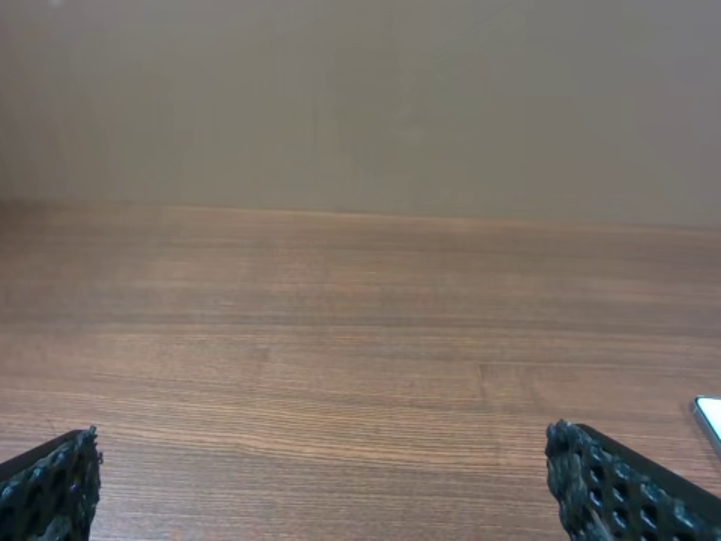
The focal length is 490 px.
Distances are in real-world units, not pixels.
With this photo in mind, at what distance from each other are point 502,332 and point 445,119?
278 millimetres

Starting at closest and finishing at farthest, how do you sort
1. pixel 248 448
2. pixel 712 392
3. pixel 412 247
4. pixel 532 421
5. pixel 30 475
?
pixel 30 475, pixel 248 448, pixel 532 421, pixel 712 392, pixel 412 247

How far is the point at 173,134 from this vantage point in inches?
23.43

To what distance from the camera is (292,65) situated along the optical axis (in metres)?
0.551

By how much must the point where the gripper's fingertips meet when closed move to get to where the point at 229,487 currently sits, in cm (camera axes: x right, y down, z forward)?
(-7.0, 9.2, 18.3)

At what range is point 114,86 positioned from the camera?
569 millimetres

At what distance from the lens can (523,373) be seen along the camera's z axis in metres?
0.377

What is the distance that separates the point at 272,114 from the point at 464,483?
458mm

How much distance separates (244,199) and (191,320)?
25.9cm

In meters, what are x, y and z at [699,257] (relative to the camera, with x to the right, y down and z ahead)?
(0.376, -0.014, 0.558)

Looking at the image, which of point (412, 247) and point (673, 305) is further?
point (412, 247)

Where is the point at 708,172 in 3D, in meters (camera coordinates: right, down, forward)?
(0.413, -0.117, 0.597)

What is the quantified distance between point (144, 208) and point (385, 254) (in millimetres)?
332

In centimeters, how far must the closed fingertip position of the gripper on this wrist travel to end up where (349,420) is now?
24.2

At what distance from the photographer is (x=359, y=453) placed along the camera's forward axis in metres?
0.304

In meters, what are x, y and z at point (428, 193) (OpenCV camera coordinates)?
(0.085, -0.098, 0.622)

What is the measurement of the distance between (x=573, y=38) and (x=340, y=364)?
0.429 meters

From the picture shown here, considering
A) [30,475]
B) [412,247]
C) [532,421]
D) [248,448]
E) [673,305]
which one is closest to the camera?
[30,475]

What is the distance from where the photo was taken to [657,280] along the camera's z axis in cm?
51.1

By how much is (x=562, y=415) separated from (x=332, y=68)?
0.426 metres

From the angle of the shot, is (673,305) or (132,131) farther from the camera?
(132,131)

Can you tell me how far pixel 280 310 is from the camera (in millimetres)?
435

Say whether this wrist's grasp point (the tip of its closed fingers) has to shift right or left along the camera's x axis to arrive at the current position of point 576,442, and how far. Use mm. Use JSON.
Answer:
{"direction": "right", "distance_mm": 44}

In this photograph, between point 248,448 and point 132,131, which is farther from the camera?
point 132,131

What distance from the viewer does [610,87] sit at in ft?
1.812

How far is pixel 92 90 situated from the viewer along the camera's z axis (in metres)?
0.572

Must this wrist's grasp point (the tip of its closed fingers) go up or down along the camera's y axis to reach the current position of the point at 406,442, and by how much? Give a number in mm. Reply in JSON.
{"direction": "down", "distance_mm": 76}
